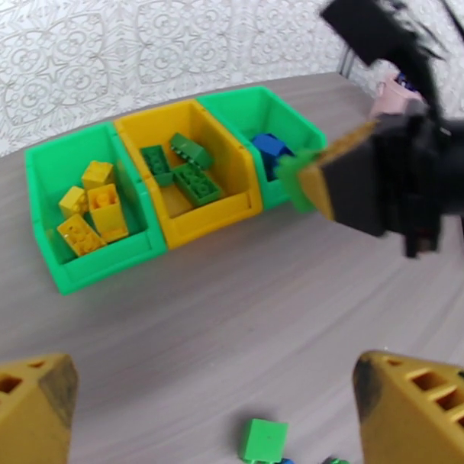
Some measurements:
Q1. Counting pixel columns from the left edge, does the yellow lego located at (103, 198) come before the middle column?
A1. Yes.

Q2. As seen from the camera, a string stretched from the gripper to the blue lego located at (271, 147) would run in which direction, right or left?
A2. Right.

Q3. If you faced the camera, which of your ears, right or left, would be farther from the yellow bin located at (148, 127)?
A3. Left.

Q4. Relative to the yellow lego located at (103, 198), which way, right or left in the camera view, is the gripper's sideways misalignment?
A4. Right.

